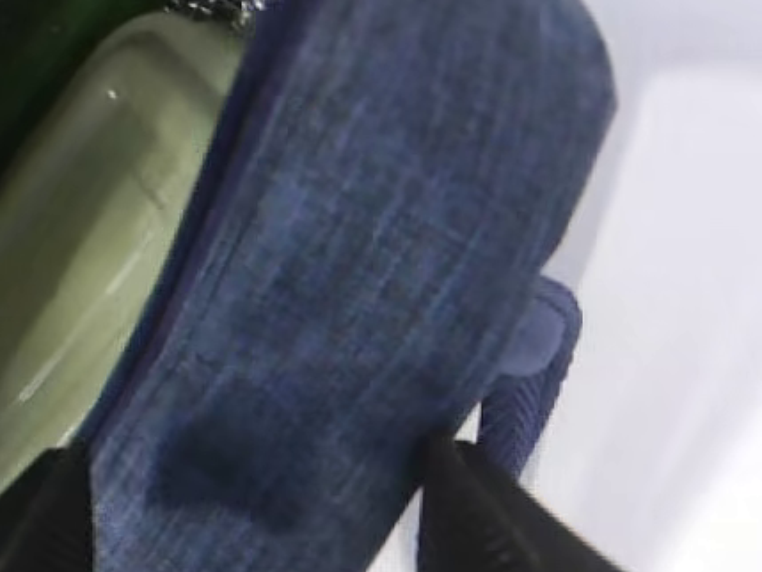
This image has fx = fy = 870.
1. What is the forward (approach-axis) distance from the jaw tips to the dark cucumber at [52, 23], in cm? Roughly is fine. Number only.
16
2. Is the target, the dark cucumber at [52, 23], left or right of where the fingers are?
left
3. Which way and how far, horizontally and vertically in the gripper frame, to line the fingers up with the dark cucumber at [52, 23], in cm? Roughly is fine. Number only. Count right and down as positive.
(-5, -5)
